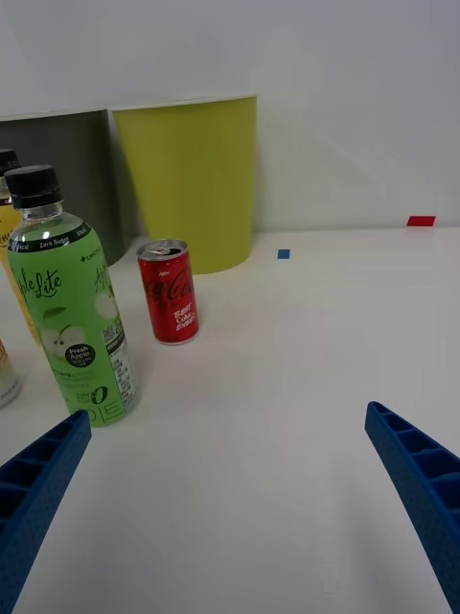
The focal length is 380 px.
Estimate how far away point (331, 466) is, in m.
0.270
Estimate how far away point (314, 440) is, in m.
0.291
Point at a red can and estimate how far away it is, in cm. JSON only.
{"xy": [172, 294], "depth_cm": 37.8}
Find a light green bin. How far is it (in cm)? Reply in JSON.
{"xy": [192, 177], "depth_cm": 48.0}
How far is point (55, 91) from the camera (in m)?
0.593
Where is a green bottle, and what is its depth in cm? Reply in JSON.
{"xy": [76, 318], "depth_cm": 26.4}
